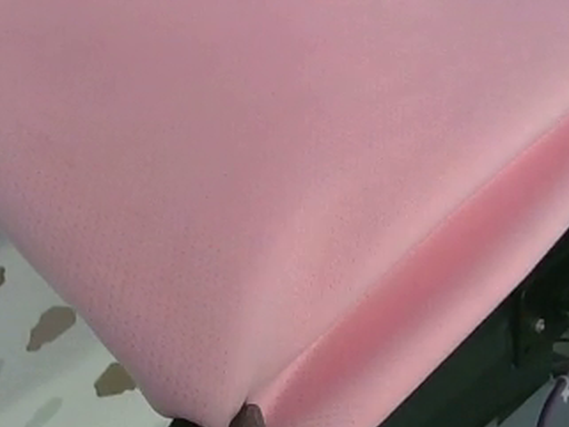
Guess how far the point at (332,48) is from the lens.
About 0.186 m.
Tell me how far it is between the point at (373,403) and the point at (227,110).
roughly 0.076 m
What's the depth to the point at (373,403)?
I'd say 0.155 m.
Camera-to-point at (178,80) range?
Its depth is about 0.170 m.
